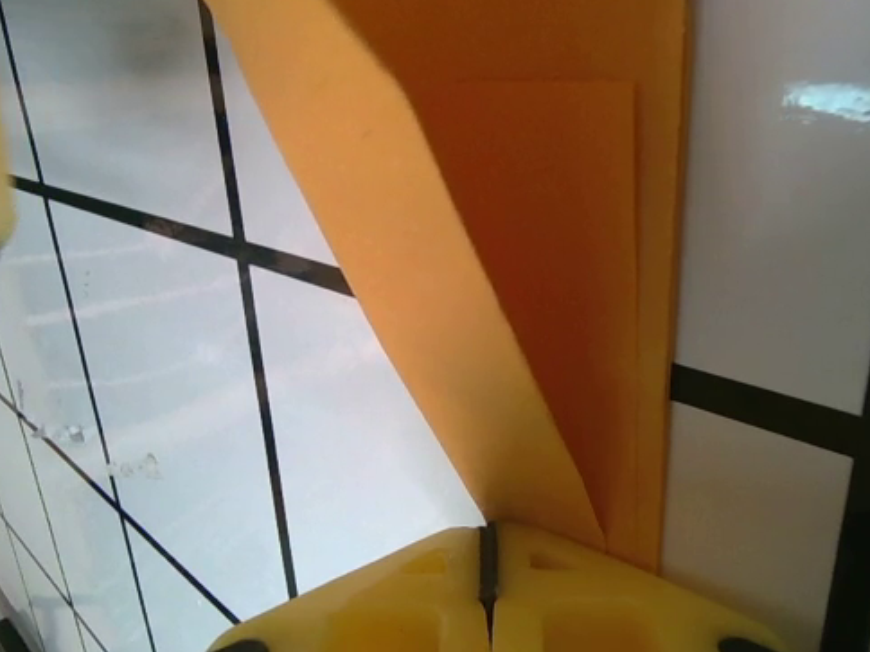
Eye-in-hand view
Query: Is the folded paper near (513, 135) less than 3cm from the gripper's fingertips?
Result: No
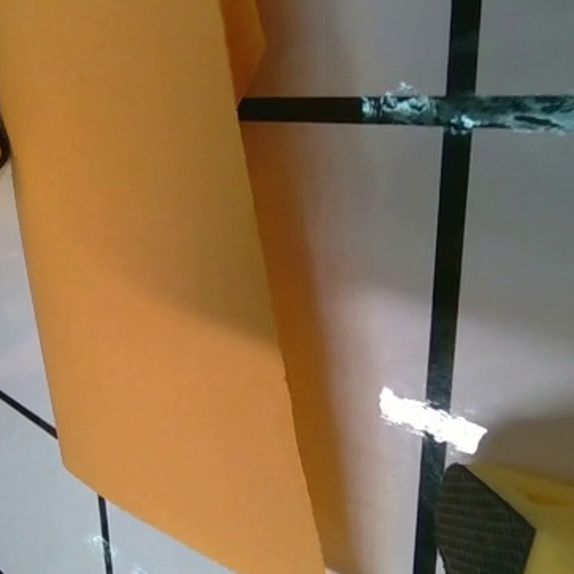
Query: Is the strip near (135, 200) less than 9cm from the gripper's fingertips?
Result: Yes
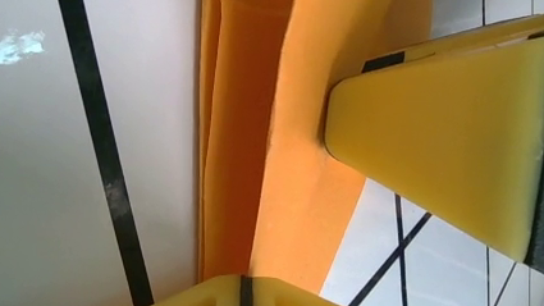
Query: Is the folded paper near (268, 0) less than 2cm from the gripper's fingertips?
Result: No
